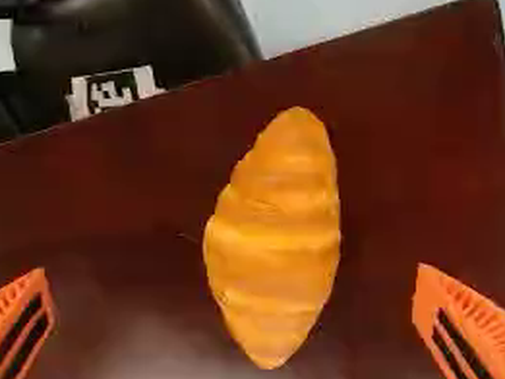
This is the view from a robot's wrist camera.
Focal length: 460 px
Q1. In the real world, how wide is the ridged golden croissant located at x=273, y=227? Answer in millimeters. Leave out the unit.
A1. 64

Q2. How much distance separates the camera from the ridged golden croissant located at x=273, y=227? Answer in millimeters. Leave out the unit.
A2. 205

